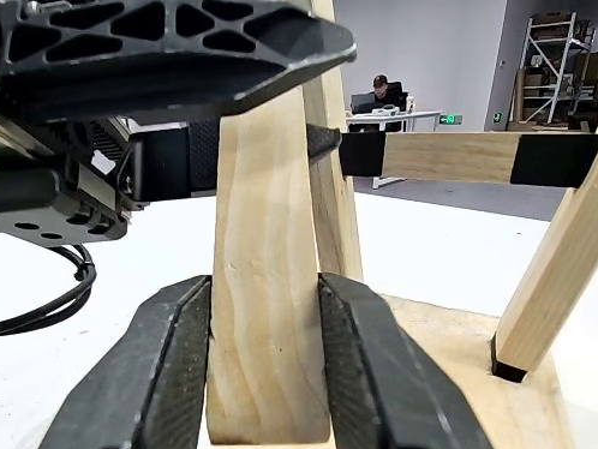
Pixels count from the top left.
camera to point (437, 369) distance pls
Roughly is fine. 6 cm.
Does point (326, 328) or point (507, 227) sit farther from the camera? Point (507, 227).
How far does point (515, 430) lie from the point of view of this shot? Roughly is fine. 16 cm.
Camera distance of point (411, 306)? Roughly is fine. 26 cm.
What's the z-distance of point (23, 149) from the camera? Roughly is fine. 10 cm.
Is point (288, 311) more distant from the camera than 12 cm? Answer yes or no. No.
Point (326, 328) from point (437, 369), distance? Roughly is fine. 3 cm.
